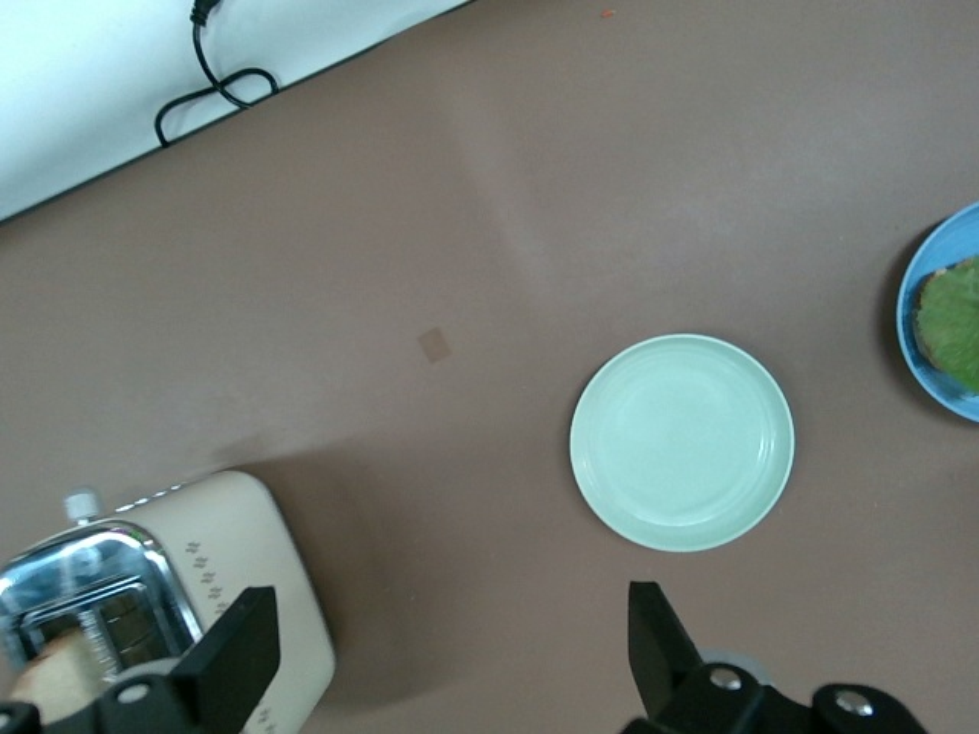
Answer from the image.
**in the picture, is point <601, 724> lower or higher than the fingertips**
lower

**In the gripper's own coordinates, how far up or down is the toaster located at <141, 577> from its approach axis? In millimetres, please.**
down by 108 mm

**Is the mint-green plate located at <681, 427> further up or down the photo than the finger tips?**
up

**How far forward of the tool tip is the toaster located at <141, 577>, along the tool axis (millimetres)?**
around 253 mm

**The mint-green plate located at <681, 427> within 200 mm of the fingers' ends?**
no

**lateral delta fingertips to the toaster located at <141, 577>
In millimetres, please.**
left by 246 mm

